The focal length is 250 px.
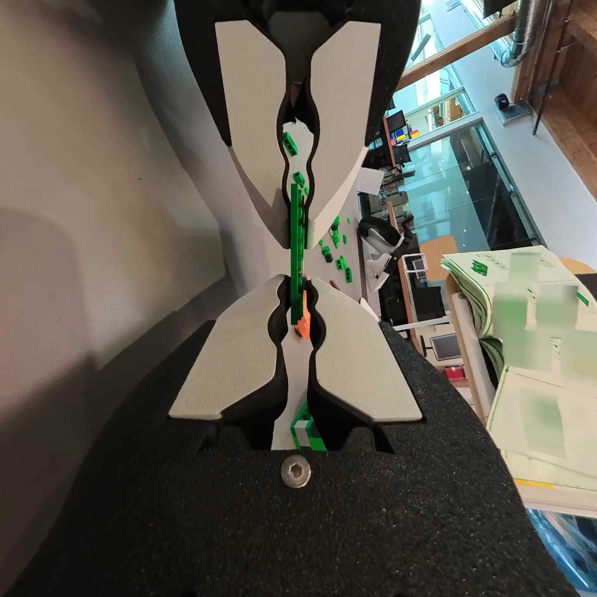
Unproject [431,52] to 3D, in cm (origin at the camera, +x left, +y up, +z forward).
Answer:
(-247.0, 457.3, 465.4)

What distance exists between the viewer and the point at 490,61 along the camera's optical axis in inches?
184.69

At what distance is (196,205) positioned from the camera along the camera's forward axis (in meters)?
0.147

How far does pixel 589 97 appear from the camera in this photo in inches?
137.30

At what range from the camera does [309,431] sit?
18.2cm

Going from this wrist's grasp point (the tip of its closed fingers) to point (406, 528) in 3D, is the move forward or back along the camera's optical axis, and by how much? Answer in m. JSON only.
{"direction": "back", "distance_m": 0.101}

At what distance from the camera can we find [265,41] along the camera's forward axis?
0.321 feet

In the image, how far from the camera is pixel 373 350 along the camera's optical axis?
0.082m

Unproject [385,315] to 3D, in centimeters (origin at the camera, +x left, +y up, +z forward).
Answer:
(-76.2, -14.6, 219.7)

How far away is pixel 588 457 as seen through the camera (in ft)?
1.033

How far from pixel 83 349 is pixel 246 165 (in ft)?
0.322

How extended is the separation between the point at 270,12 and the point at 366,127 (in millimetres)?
58

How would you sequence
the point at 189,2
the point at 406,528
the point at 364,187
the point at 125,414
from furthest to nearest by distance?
the point at 364,187
the point at 189,2
the point at 125,414
the point at 406,528

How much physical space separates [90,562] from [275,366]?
0.049 meters

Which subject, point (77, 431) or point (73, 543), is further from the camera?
point (77, 431)

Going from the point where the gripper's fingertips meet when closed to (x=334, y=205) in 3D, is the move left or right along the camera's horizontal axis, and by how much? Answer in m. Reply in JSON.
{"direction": "right", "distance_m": 0.018}

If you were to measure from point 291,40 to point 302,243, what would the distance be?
8.8 cm

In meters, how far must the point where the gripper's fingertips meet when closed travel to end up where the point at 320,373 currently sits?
0.076

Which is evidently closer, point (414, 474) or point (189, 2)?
point (414, 474)

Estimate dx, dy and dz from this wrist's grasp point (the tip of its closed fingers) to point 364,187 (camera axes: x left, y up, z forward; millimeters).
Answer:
(-857, 1443, 3122)

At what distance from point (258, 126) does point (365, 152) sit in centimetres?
4.9

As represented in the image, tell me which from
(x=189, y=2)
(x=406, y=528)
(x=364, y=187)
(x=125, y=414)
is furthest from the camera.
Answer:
(x=364, y=187)

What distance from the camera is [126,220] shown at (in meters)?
0.109

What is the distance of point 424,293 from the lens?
108.67 inches

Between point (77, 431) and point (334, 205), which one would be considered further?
point (334, 205)

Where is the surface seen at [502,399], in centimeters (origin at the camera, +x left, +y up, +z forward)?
(-26.5, -13.1, 32.5)

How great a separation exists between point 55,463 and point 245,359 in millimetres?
65
